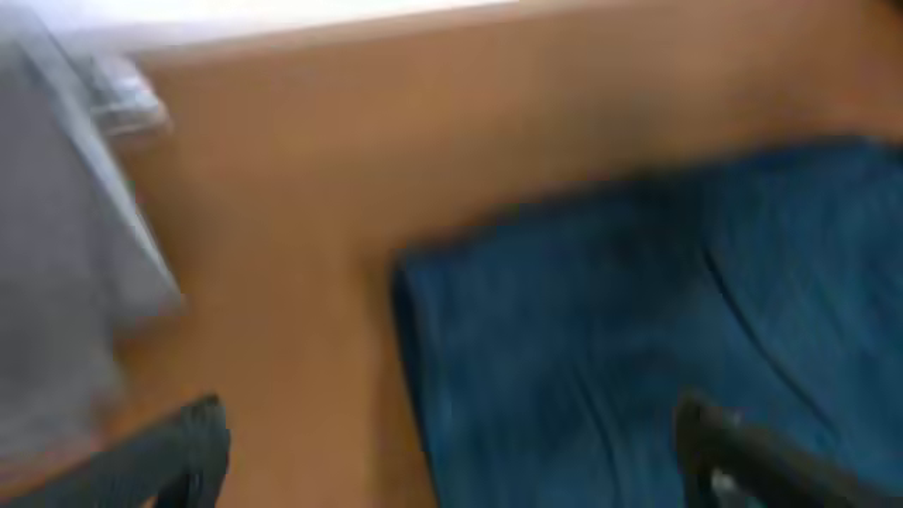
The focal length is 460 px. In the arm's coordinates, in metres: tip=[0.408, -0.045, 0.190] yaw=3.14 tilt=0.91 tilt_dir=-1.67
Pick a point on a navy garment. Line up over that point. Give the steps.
Navy garment: pixel (703, 280)
Where the gripper would land: (407, 454)
Error right in the picture ≈ 0.211 m
Error up in the picture ≈ 0.119 m
Picture right, in the arm's axes = (cos(yaw), sin(yaw)) = (cos(3.14), sin(3.14)) = (-1.000, 0.002)
Picture up, in the arm's axes = (-sin(yaw), cos(yaw)) = (-0.002, -1.000)
Move = error right * picture right + error up * picture up = 0.211 * (-1.000, 0.002) + 0.119 * (-0.002, -1.000) = (-0.211, -0.119) m
Target = tip + move = (0.408, -0.045) + (-0.211, -0.119) = (0.197, -0.164) m
Length of the move = sqrt((-0.211)^2 + (-0.119)^2) = 0.242 m
Lined up before the move (within 0.02 m)? 0.242 >= 0.02, so no
